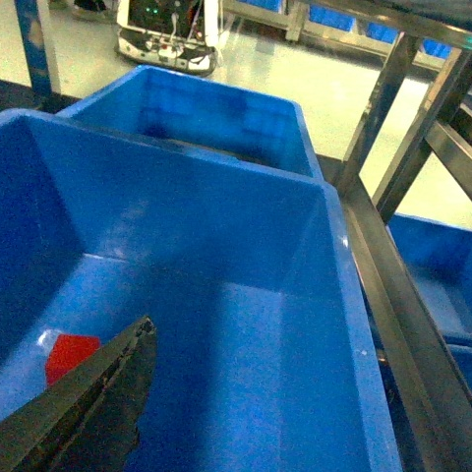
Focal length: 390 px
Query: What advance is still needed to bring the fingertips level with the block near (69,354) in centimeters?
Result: 16.9
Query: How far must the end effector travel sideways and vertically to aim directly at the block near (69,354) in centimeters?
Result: left: 20.3, down: 18.7
